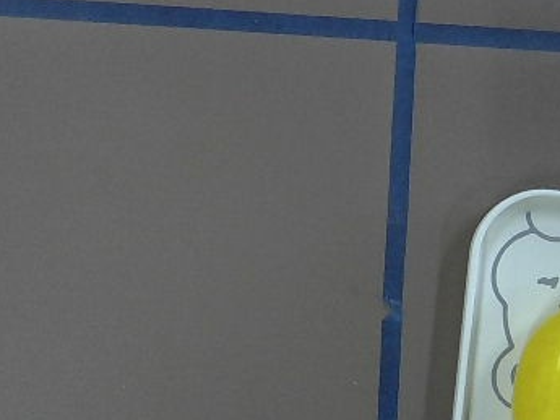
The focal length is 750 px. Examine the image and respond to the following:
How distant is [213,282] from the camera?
0.37 meters

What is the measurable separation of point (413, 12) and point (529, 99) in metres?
0.07

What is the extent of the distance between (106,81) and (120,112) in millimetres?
16

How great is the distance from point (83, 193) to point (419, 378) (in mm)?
189

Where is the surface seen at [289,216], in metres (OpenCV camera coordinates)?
(0.005, 0.003, 0.370)

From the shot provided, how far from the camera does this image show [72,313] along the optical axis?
1.197 feet

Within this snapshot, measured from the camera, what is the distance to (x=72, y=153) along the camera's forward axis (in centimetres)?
36.3

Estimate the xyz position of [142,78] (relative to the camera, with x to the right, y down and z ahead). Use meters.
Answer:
(-0.066, -0.063, 0.364)

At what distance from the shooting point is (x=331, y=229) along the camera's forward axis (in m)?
0.37

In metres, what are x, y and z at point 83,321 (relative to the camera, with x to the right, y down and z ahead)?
(-0.095, 0.054, 0.365)

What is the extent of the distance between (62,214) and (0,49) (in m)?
0.08

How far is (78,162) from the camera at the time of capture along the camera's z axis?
363 millimetres

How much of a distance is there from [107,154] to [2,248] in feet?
0.22

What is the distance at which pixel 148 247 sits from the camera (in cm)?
36.6

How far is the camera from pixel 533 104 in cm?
37.7

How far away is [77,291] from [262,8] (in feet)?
0.54

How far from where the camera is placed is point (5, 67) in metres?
0.36

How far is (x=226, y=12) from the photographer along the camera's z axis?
1.200 feet
